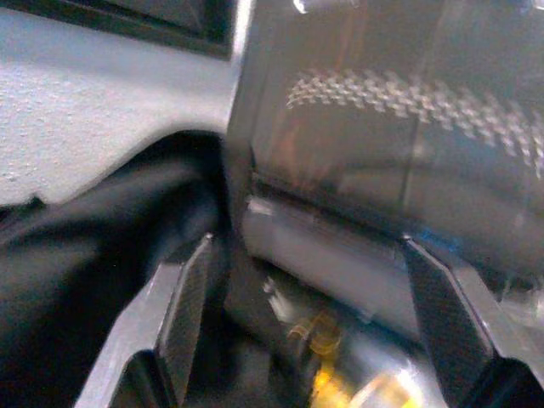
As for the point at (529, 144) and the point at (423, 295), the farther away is the point at (529, 144).
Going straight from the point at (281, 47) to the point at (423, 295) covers 39.4 centimetres.
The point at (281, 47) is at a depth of 42.5 centimetres.
